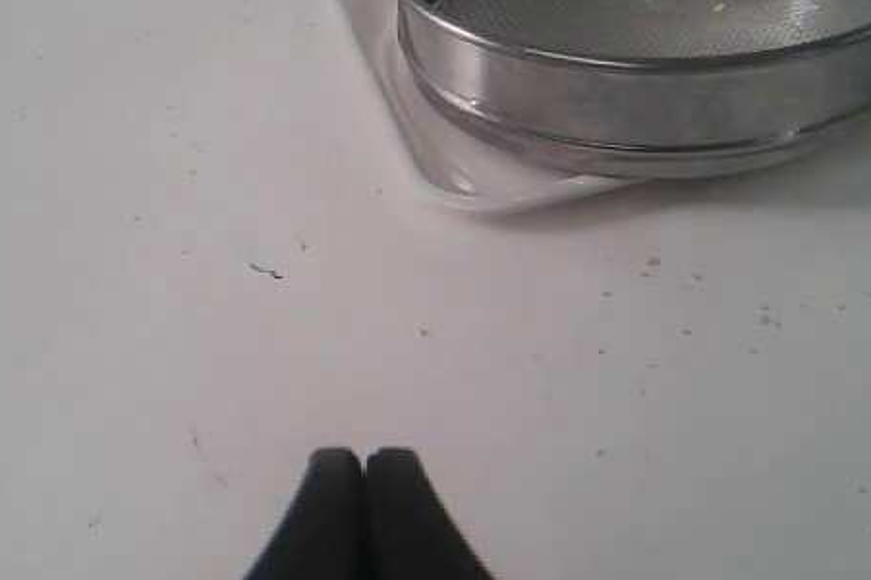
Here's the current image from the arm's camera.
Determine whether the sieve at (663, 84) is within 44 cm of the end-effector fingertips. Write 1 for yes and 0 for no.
1
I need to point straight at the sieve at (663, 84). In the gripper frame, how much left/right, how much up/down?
right 9.3 cm, then up 2.2 cm
